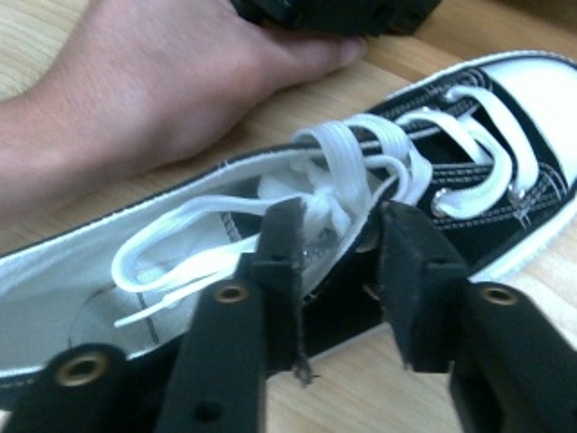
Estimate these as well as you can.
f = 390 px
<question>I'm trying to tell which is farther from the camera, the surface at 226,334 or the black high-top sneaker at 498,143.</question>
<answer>black high-top sneaker at 498,143</answer>
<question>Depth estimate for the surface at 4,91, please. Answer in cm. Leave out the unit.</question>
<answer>21.6</answer>
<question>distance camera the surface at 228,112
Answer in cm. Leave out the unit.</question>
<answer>14.9</answer>
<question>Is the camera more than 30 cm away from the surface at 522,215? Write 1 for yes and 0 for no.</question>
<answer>0</answer>
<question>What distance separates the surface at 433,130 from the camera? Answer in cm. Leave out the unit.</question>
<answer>13.3</answer>
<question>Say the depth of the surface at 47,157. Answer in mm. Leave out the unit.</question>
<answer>126</answer>
